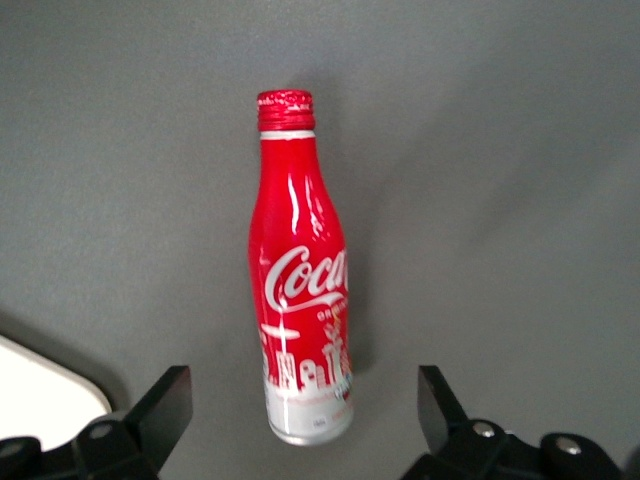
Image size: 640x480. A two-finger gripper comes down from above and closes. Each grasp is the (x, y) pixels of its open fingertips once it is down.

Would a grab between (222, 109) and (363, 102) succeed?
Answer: No

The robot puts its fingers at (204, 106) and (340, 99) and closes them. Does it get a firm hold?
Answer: No

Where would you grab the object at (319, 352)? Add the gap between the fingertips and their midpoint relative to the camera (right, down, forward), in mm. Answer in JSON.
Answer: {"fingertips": [[230, 274], [365, 260]], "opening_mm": 69, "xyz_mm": [-13, 14, 198]}

